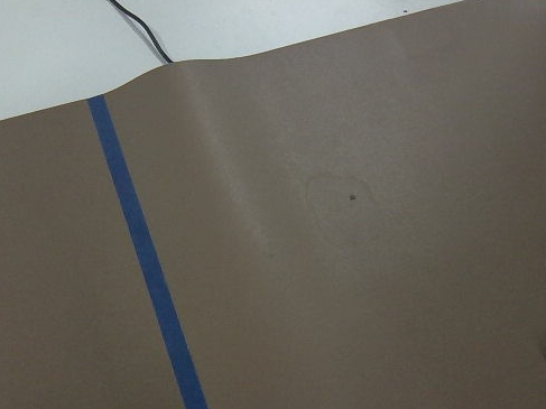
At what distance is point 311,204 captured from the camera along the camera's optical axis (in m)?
0.301

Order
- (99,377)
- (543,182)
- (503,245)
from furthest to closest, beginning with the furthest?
(543,182), (503,245), (99,377)

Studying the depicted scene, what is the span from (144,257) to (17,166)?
9.3 centimetres

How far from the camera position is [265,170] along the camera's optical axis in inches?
12.11

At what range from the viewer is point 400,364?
26.4cm

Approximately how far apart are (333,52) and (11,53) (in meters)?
0.295

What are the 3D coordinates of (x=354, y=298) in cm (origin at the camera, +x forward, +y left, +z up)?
(27.8, -4.4, -5.0)

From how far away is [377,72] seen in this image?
13.70 inches

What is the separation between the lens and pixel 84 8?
1.616 ft

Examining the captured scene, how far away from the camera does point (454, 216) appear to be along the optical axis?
305 mm

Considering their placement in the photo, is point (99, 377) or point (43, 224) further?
point (43, 224)

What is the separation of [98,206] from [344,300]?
0.145 metres

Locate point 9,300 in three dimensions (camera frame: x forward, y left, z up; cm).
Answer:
(26.1, 13.4, -4.9)

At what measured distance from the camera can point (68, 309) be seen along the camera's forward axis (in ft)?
0.858

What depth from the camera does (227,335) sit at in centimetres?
26.3

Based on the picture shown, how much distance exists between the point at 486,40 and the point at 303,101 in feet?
0.463

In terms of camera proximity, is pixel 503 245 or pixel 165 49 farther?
pixel 165 49

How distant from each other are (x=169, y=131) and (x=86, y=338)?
0.421 ft

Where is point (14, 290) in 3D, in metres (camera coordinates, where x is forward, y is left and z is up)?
(0.263, 0.133, -0.044)

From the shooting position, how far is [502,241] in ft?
0.983

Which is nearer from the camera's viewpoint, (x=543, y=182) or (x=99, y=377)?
(x=99, y=377)

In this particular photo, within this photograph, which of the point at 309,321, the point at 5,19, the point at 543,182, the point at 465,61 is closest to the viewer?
the point at 309,321
